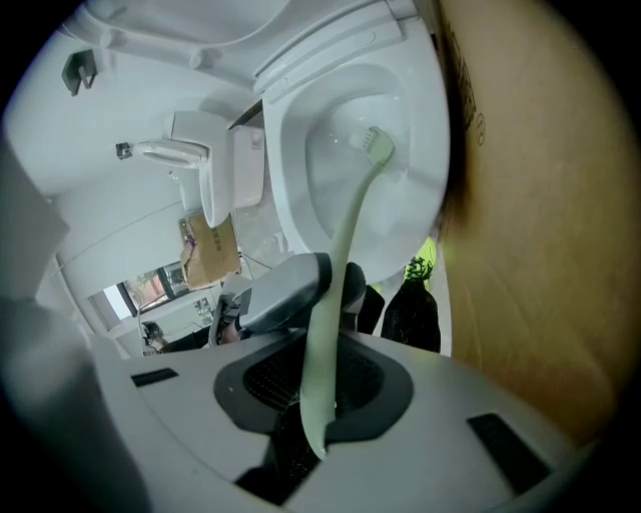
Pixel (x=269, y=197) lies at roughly 113 cm from the camera.
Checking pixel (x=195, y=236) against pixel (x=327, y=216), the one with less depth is pixel (x=327, y=216).
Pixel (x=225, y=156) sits 80 cm from the camera.
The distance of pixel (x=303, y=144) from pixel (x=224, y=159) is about 80 cm.
